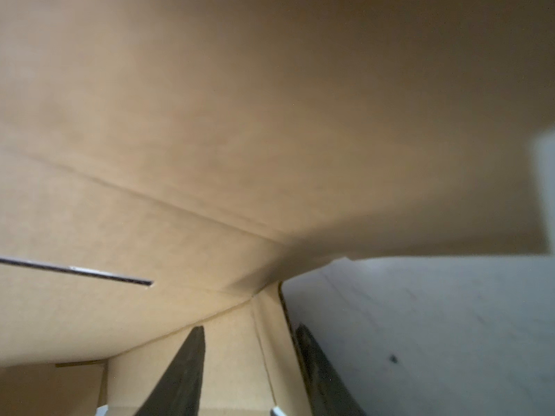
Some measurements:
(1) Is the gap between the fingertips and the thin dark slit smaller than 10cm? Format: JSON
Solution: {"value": true}
